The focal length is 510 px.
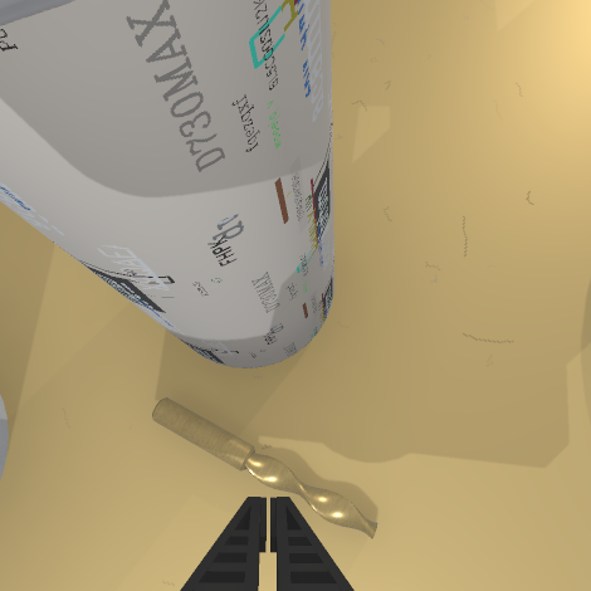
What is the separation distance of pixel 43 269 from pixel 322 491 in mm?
117

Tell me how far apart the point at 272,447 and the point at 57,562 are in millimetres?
70

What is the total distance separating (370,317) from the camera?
15.8 cm

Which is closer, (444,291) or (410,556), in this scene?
(410,556)

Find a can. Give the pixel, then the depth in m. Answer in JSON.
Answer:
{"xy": [152, 130], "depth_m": 0.046}

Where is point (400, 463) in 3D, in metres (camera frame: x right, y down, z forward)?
(0.029, 0.047, 0.144)

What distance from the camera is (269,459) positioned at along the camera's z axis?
14.3cm

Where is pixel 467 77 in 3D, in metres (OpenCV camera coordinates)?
(0.059, -0.075, 0.181)

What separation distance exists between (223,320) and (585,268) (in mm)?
116

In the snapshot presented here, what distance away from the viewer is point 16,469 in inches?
5.96

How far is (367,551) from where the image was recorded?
0.451 feet

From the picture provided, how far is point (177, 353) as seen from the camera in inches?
6.25

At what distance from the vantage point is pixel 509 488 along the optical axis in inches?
5.50

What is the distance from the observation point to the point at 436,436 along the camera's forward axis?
14.5 centimetres

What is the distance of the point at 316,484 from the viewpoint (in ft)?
0.472

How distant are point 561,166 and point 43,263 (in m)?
0.174

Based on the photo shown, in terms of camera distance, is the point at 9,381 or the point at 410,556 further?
the point at 9,381
